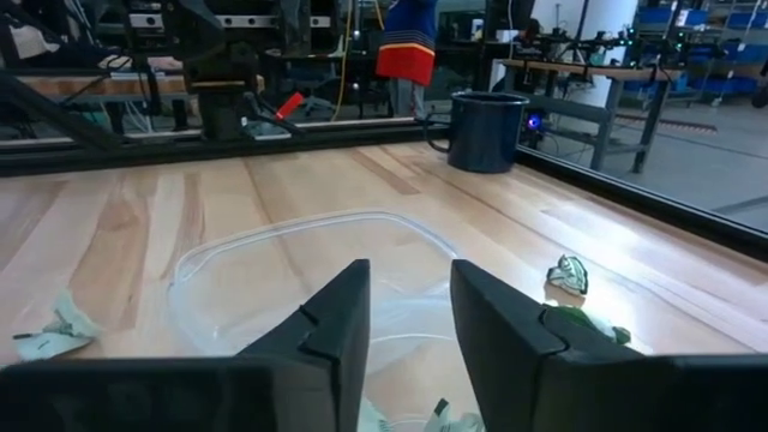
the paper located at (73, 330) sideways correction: Left 17.0cm.
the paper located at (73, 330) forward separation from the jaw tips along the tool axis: 7.0cm.
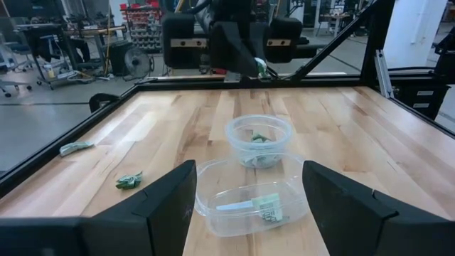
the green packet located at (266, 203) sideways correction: Right 3.4cm.
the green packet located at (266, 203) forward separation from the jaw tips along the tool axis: 13.6cm.
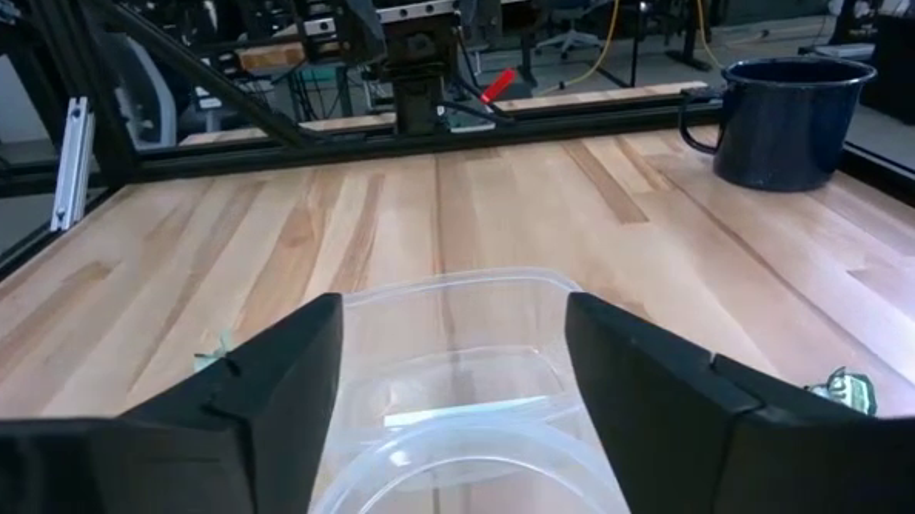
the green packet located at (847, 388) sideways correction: Right 18.2cm.
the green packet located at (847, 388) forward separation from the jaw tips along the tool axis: 8.9cm.
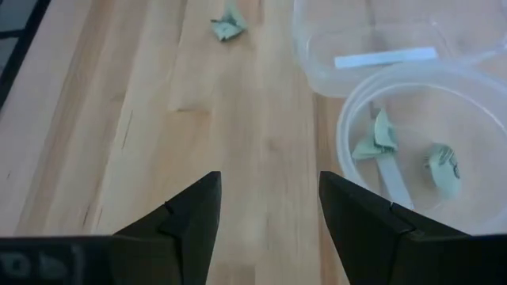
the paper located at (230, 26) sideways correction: Left 3.2cm.
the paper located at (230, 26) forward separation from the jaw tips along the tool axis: 17.8cm.
